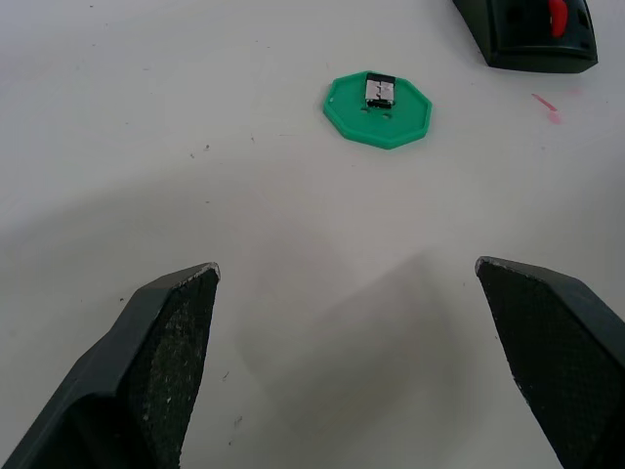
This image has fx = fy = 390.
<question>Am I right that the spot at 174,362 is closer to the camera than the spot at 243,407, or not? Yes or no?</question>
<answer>Yes</answer>
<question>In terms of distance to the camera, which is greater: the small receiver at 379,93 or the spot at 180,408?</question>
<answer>The small receiver at 379,93</answer>
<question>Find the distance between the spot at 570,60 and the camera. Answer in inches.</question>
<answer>8.3 inches</answer>
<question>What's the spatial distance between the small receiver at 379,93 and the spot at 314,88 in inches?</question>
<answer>1.4 inches</answer>
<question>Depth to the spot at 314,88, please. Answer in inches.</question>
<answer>7.8 inches</answer>
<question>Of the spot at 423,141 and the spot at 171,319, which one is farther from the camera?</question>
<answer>The spot at 423,141</answer>
